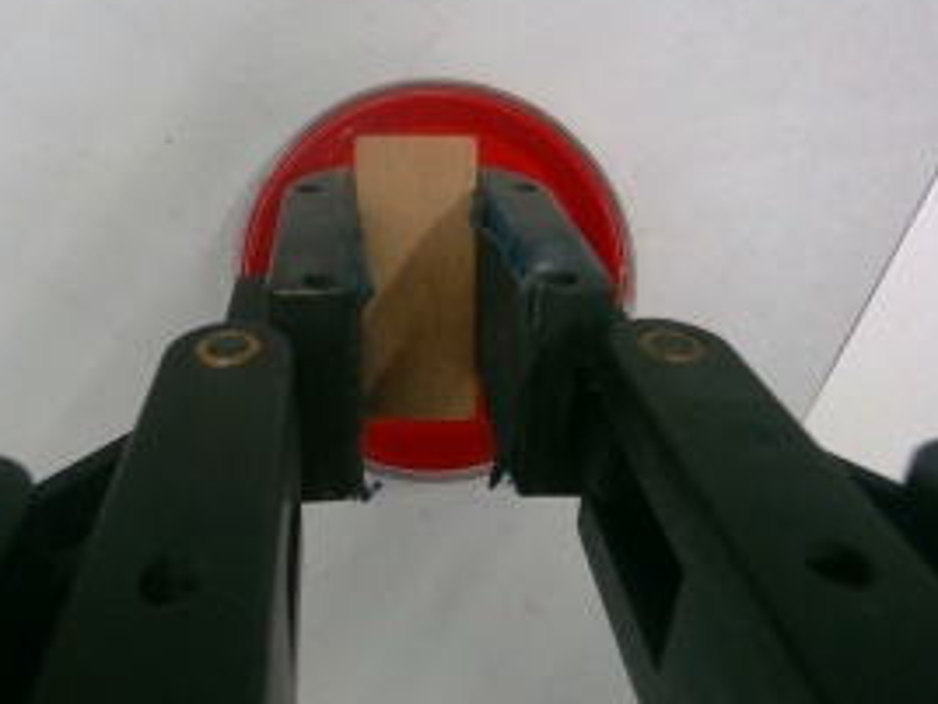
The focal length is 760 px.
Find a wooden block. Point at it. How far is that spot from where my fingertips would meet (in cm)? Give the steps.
Where the fingertips would meet: pixel (405, 251), depth ≈ 10.8 cm
Wooden block: pixel (414, 169), depth ≈ 10.1 cm
Ahead = object depth - fingertip depth = 10.1 - 10.8 = -0.7 cm
Right of the fingertips ≈ 0.1 cm
Down from the fingertips ≈ -1.1 cm
Distance = sqrt(ahead^2 + right^2 + down^2) = sqrt((-0.7)^2 + 0.1^2 + (-1.1)^2) = 1.3 cm
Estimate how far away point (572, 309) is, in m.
0.082
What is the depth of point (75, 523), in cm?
7.0
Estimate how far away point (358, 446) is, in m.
0.087
